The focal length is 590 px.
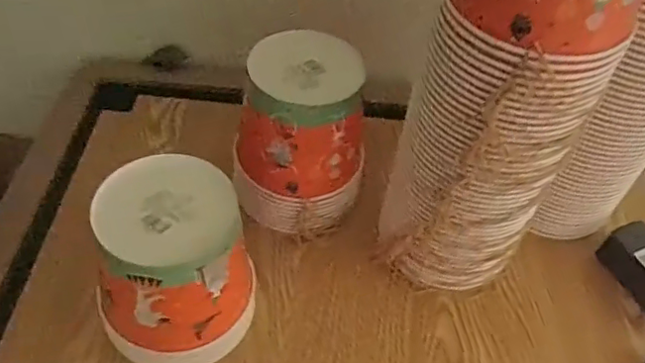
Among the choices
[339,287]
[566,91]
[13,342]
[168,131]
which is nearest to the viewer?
[566,91]

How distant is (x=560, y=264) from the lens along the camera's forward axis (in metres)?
0.74

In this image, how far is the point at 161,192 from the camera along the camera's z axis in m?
0.54

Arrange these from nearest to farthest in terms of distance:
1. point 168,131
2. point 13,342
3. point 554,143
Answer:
point 554,143 → point 13,342 → point 168,131

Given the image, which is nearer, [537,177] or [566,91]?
[566,91]

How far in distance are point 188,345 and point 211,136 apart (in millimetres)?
338

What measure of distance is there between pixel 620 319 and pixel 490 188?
0.28 metres

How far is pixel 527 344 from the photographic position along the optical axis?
2.178 feet

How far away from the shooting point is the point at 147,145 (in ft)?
2.62

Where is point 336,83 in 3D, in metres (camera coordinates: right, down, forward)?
(0.015, -0.108, 0.651)

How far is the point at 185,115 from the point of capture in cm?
85.0

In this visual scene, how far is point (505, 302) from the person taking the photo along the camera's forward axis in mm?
698

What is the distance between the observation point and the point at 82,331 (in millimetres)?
622

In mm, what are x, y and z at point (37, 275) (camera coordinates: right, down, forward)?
(-322, 106, 657)

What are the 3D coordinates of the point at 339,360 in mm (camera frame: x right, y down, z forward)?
(18, 191, 626)

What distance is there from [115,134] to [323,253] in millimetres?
335

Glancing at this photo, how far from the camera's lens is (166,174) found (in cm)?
54.9

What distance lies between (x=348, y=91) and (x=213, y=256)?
0.24 meters

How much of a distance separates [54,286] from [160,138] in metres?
0.25

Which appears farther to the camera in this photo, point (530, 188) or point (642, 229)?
point (642, 229)

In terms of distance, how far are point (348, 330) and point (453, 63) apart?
0.31m

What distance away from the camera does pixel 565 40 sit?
44.7 centimetres

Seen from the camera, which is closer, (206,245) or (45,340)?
(206,245)
